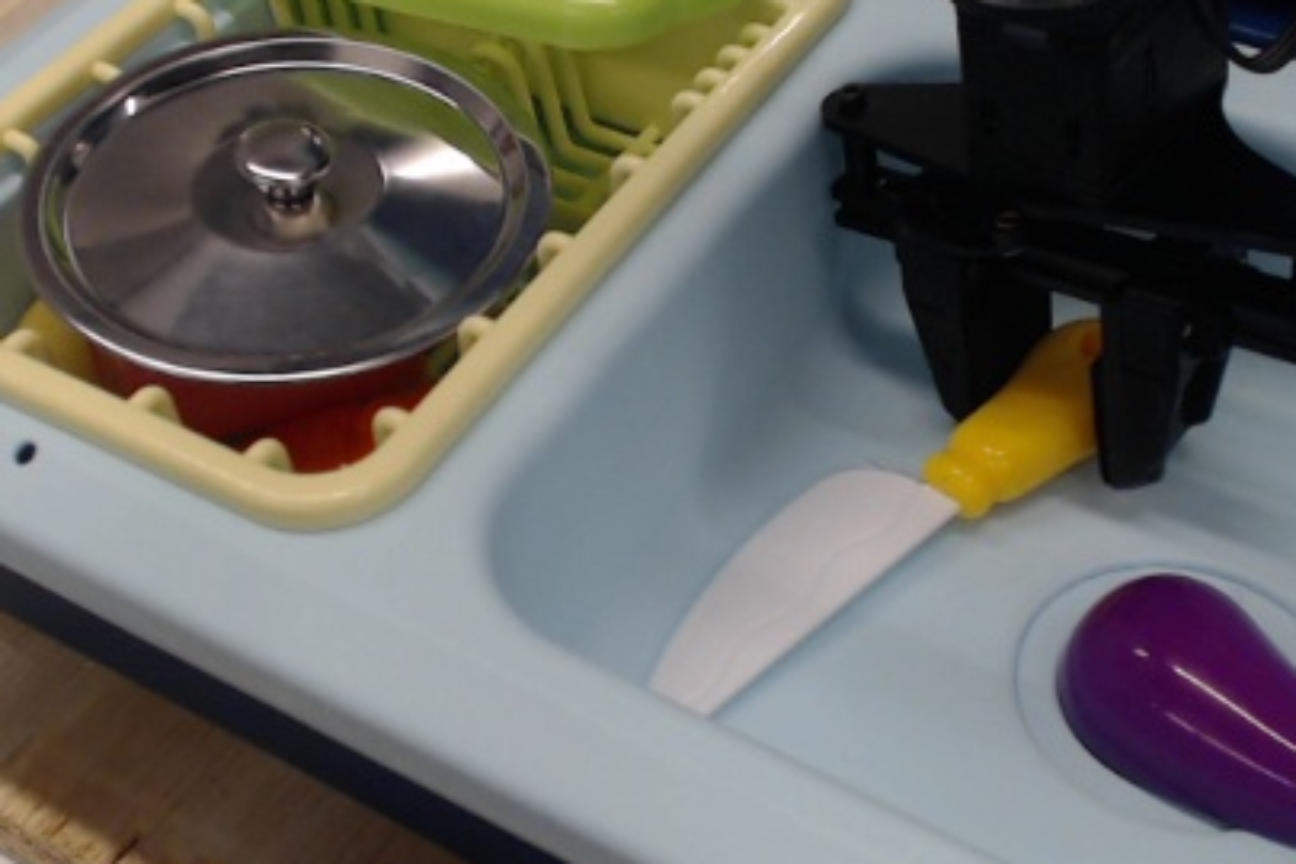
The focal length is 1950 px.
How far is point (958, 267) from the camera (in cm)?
36.5
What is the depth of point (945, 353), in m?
0.382
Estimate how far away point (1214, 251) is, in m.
0.339
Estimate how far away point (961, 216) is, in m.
0.368
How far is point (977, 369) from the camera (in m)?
0.387
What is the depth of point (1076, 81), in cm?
31.9
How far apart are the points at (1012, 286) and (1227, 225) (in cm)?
6.6
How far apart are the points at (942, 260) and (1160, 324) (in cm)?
4.4
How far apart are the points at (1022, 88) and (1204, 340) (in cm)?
5.8
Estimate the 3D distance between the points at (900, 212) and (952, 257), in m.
0.014
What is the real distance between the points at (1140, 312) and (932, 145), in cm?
4.9
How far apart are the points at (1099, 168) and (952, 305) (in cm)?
5.0
